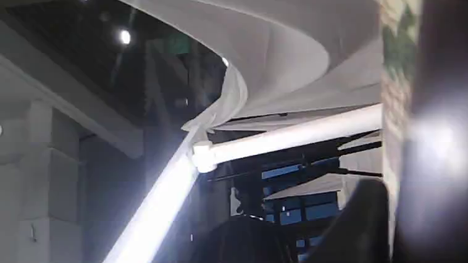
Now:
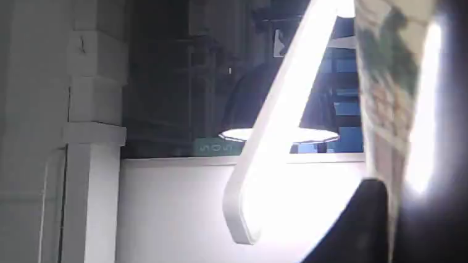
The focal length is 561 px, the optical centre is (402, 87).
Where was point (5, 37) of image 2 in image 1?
out of view
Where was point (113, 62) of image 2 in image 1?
[66, 247]
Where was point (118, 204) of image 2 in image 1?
out of view
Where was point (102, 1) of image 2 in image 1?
[53, 186]
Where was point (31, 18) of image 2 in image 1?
out of view
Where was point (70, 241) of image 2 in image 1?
out of view
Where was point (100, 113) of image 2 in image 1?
out of view
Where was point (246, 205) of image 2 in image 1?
out of view
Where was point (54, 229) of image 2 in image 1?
out of view
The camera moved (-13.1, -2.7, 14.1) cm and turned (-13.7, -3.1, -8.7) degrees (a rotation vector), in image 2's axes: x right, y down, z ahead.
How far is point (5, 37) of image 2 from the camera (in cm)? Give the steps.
In image 1: out of view, so can't triangulate
Depth by eye ≈ 395.5 cm
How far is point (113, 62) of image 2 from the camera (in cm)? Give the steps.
In image 1: (66, 247)
Lens distortion: small
With the camera's turn undone = (66, 247) rotated by (13.7, 3.1, 8.7) degrees = (105, 60)
Disparity in x = 105 − 113 = -8 px, too small to triangulate
Depth by eye ≈ 416.6 cm
